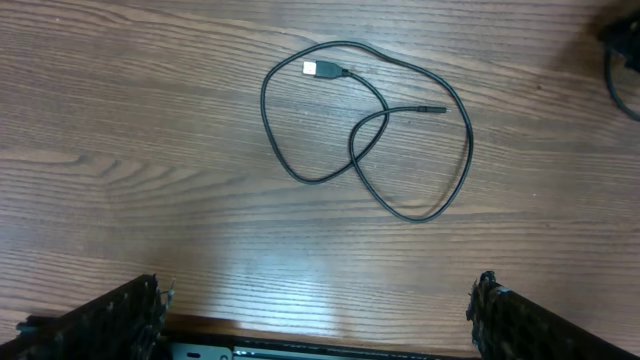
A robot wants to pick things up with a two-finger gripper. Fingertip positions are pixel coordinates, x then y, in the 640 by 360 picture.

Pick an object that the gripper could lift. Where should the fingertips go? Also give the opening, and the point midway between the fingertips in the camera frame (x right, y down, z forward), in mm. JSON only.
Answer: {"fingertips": [[324, 89], [328, 53]], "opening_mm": 38, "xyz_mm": [6, -117, 348]}

